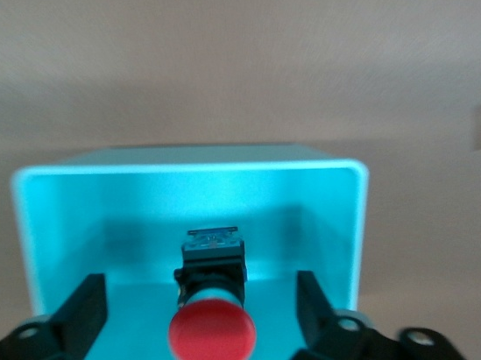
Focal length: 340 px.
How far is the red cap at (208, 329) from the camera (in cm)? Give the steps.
True size ≈ 3.6 cm
Opposite edges: (169, 329), (254, 329)
Apparent size = 254 - 169 = 85 px
Distance from the camera = focal length * true size / apparent size = 340 * 3.6 / 85 = 14.4 cm
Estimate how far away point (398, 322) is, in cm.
24.2
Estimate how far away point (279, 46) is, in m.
0.197
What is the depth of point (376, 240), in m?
0.227
